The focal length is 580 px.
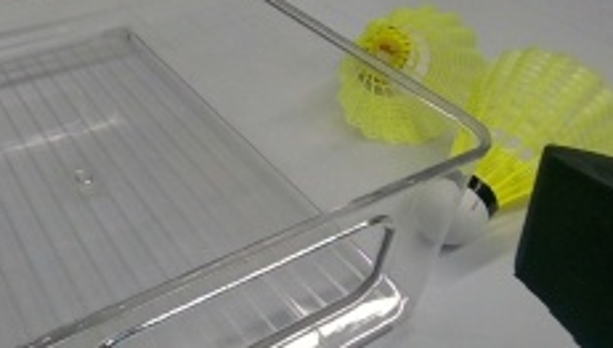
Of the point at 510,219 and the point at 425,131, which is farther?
the point at 510,219

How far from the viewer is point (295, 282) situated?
21.3 cm

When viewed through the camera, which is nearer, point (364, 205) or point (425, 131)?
point (364, 205)

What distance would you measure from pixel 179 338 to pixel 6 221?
0.300 feet

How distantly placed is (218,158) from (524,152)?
0.13 m

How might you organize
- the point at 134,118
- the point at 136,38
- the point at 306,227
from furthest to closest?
the point at 136,38 → the point at 134,118 → the point at 306,227

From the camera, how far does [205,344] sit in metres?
0.19

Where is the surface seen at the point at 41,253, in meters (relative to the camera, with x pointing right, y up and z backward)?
(-0.102, -0.030, -0.207)

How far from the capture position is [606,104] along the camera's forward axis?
0.791 feet

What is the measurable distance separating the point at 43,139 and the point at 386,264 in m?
0.18

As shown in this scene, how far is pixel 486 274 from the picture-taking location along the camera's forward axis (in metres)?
0.23

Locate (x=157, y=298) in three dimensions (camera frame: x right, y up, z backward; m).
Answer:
(-0.029, -0.024, -0.107)

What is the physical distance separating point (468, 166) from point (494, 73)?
0.381ft

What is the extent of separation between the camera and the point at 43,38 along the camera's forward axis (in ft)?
1.07

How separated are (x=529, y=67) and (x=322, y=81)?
0.09m

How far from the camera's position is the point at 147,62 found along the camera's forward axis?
324 mm

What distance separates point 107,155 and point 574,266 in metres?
0.21

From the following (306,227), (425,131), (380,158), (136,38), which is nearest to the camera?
(306,227)

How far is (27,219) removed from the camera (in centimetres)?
22.0

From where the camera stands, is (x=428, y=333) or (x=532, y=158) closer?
(x=428, y=333)

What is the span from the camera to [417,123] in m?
0.18

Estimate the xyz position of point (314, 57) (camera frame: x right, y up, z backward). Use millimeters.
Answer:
(2, 41, -208)

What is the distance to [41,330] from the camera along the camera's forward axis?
18.2cm
